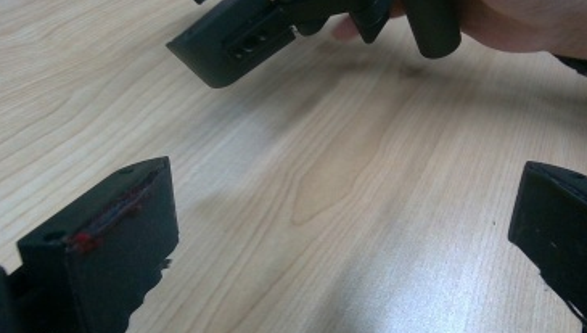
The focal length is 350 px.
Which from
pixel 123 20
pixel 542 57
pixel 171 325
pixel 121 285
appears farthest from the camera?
pixel 542 57

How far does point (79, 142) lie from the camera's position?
0.167 m

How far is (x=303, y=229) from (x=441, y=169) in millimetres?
86

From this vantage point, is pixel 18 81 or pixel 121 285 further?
pixel 18 81

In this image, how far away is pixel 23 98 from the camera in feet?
0.581

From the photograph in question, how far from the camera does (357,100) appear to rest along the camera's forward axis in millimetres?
209

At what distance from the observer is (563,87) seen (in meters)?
0.246

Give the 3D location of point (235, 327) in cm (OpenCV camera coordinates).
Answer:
(-2.1, 5.9, 12.9)

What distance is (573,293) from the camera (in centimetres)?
7.0

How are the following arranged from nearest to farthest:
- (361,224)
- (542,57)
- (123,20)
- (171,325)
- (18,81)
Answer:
(171,325), (361,224), (18,81), (123,20), (542,57)

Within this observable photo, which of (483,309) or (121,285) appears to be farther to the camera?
(483,309)

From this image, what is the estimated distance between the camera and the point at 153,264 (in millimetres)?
79

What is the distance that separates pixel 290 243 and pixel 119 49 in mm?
154

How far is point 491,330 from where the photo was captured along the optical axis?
0.457ft

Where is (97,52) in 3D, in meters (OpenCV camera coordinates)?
(-0.112, -0.065, 0.203)

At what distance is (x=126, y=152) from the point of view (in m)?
0.167

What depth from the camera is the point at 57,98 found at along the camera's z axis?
18.0 cm

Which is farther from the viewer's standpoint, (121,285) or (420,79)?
(420,79)

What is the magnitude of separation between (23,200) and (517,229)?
178 millimetres

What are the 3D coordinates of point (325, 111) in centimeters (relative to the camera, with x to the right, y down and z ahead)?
(1.9, -3.2, 20.0)

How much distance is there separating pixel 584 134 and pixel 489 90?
2.62 inches

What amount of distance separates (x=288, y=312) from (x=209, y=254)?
3.9 cm

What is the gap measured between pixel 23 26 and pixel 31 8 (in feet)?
0.058
